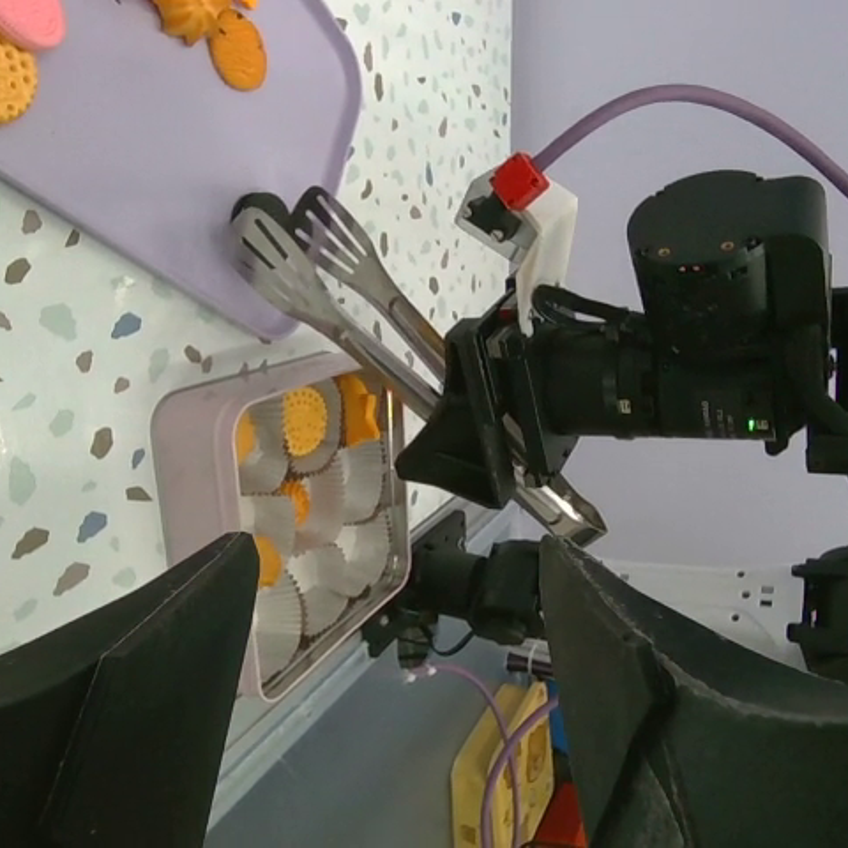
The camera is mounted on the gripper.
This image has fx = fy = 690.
<question>Does a leftward translation of the gripper move it away from the tray at 159,159? True or false?</question>
<answer>false</answer>
<question>Toward which side of the image, left or right, must the tin at 177,426 move to be horizontally centred?</question>
<answer>right</answer>
<question>vertically in the picture, does the tray at 159,159 go down or up to reach the tin at 177,426?</question>
<answer>down</answer>
<question>Is advancing the gripper 300 mm enough to take its fingertips past the tin at 177,426? True or false?</question>
<answer>true</answer>
